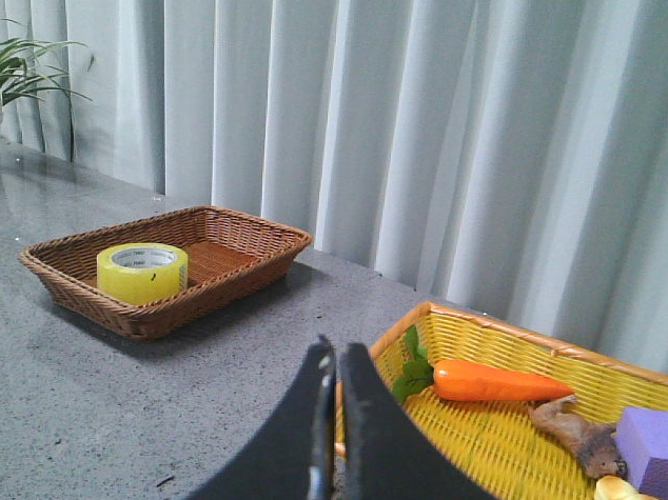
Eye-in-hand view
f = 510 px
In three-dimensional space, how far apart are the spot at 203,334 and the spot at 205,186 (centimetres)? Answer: Roughly 51.8 centimetres.
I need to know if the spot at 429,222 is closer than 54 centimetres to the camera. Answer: No.
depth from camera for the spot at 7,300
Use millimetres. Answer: Maybe 666 millimetres.
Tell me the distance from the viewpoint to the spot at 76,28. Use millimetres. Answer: About 1173 millimetres from the camera.
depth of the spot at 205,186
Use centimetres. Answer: Somewhere near 108.1 centimetres.
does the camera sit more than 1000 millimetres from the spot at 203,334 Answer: No.
